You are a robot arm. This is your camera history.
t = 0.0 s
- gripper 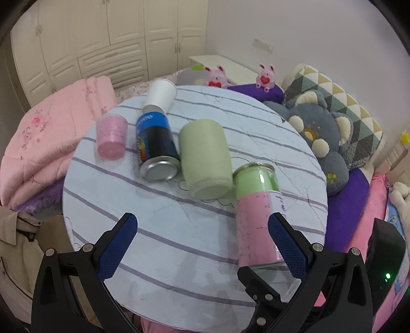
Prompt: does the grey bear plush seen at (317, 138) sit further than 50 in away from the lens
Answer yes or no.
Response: No.

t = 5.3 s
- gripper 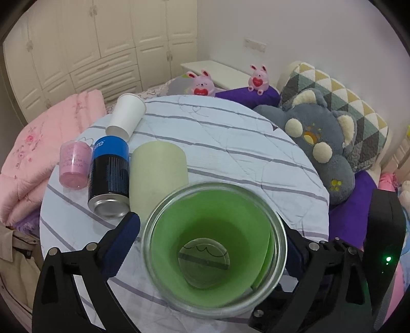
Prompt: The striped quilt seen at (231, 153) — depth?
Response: 10.6 in.

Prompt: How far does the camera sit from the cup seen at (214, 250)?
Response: 6.8 in.

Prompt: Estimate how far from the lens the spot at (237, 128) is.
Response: 12.3 in.

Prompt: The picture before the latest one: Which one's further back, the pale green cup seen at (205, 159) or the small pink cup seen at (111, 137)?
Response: The small pink cup.

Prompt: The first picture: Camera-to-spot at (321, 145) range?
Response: 23.2 in.

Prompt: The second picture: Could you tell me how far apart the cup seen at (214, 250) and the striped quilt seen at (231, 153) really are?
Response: 6.4 in.

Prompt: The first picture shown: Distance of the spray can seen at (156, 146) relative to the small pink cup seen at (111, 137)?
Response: 3.8 in.

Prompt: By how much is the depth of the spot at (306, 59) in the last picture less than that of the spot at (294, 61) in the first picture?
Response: 6.0 in.

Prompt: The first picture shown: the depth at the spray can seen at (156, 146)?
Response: 8.5 in.

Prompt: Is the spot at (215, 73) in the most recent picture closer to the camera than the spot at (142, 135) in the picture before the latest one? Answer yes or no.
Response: No.

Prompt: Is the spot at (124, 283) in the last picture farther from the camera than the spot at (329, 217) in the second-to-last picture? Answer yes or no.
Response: No.

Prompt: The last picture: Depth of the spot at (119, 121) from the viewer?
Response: 10.1 in.

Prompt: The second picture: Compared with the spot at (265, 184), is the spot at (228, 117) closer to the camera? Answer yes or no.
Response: No.

